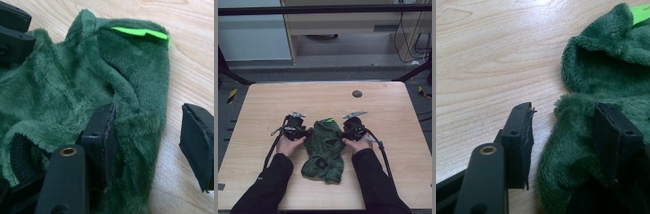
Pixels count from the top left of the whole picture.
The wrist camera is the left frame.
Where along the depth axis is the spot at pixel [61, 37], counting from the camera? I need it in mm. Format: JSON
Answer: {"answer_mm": 189}
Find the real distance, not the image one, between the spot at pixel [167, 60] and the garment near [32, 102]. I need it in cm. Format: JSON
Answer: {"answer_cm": 8.7}
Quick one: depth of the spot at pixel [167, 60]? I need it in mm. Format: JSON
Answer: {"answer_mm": 113}
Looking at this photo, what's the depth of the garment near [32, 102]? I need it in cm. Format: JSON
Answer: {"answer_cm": 12.6}
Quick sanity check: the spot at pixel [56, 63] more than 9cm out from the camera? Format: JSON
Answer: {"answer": true}
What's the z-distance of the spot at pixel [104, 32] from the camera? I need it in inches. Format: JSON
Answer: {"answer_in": 5.3}
